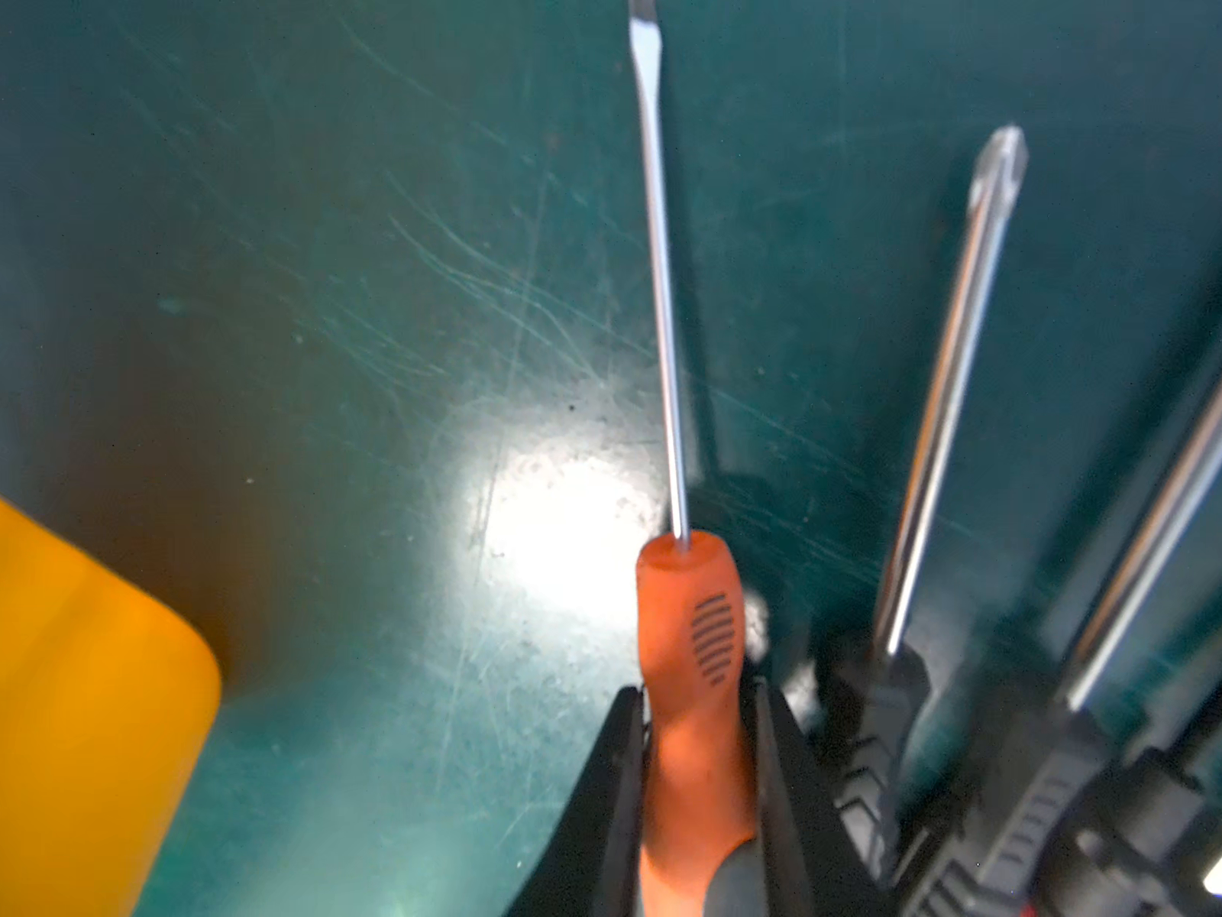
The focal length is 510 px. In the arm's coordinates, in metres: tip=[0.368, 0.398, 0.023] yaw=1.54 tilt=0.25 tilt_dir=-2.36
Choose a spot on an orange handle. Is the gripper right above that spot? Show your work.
Orange handle: pixel (698, 775)
Going straight down, the gripper lands at: (679, 740)
Gap right in the image ~ 0.005 m
Gap up in the image ~ 0.007 m, ignoring height (the point only appears below the landing spot because of the viewpoint)
Image right, in the arm's axes = (cos(yaw), sin(yaw)) = (cos(1.54), sin(1.54)) = (0.031, 1.000)
Image up, in the arm's axes = (-sin(yaw), cos(yaw)) = (-1.000, 0.031)
Move = gap right * image right + gap up * image up = 0.005 * (0.031, 1.000) + 0.007 * (-1.000, 0.031) = (-0.007, 0.005) m
Target = tip + move = (0.368, 0.398) + (-0.007, 0.005) = (0.361, 0.403) m
Length of the move = sqrt((-0.007)**2 + 0.005**2) = 0.009 m
Lined up (within 0.02 m)? 0.009 < 0.02, so yes
